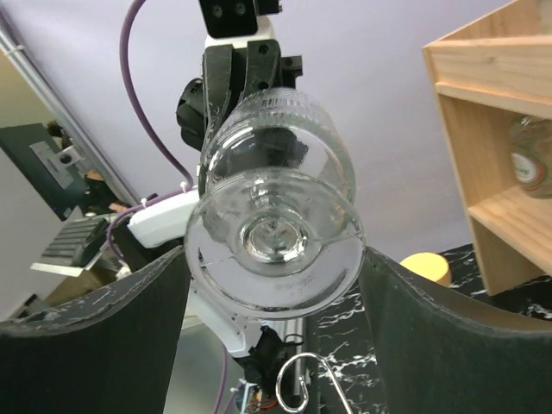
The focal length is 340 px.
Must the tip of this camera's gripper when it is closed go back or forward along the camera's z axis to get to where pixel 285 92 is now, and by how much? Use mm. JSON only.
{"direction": "forward", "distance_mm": 20}

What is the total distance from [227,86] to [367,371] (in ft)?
1.953

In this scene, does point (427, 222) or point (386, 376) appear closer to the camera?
point (386, 376)

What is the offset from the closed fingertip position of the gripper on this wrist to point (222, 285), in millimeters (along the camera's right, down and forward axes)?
(-17, 5, -38)

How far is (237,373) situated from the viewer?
0.773 m

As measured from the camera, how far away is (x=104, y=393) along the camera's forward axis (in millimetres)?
75

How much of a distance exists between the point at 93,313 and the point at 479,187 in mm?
596

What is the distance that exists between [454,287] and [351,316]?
0.227m

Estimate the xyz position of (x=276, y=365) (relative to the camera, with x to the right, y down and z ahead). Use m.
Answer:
(-0.006, 0.307, 0.668)

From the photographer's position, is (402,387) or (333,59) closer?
(402,387)

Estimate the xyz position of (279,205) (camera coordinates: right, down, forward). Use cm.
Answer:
(0.0, -0.1, 10.1)

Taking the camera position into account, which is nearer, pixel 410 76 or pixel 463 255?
pixel 410 76

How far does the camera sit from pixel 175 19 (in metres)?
0.666

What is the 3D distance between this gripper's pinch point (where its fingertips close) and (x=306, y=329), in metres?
0.697

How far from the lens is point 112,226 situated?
494 millimetres

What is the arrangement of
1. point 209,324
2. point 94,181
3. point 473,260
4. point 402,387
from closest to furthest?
point 402,387 < point 209,324 < point 473,260 < point 94,181

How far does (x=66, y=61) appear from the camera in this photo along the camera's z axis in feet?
2.367

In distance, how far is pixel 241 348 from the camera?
599mm

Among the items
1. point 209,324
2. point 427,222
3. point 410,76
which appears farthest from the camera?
point 427,222

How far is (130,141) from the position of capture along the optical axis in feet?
2.616

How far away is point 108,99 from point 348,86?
530 millimetres

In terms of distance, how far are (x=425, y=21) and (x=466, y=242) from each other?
0.489 meters

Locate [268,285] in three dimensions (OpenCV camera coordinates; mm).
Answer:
(-3, 24, 110)

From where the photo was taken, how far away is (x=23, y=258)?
217.0 centimetres

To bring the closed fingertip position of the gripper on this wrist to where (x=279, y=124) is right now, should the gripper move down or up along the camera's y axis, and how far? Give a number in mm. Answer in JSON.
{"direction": "up", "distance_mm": 51}

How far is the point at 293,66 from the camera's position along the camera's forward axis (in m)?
0.256
